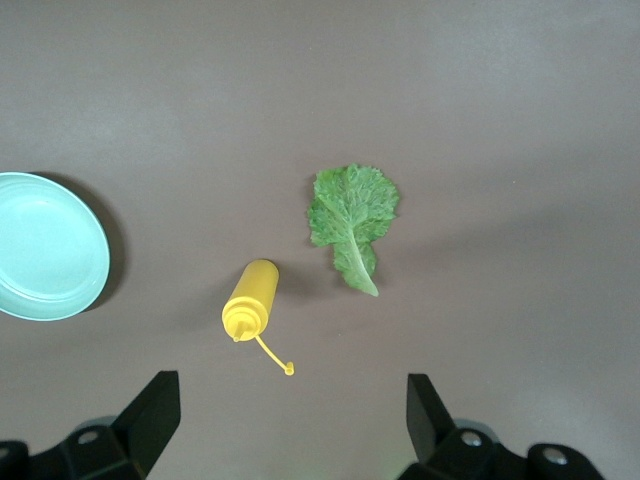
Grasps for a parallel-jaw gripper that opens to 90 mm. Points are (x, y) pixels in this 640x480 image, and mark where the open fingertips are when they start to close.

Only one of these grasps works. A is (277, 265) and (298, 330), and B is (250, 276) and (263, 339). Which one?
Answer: B

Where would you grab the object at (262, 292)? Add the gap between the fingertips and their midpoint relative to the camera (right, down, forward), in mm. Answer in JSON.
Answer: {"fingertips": [[217, 299], [278, 321]], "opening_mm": 68, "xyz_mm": [-79, 73, 412]}

